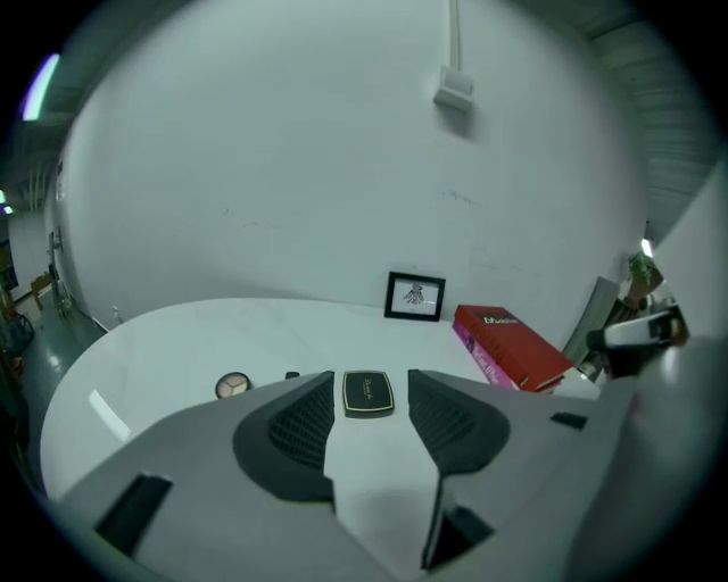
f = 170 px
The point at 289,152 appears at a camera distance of 30.9 cm.
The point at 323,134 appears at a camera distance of 29.6 cm.
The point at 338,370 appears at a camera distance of 25.7 cm.
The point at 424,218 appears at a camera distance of 37.4 cm.
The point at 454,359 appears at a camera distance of 30.9 cm.
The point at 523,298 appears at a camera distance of 46.1 cm.
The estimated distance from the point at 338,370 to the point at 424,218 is 36.6 cm.
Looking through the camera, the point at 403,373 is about 26.9 cm away.
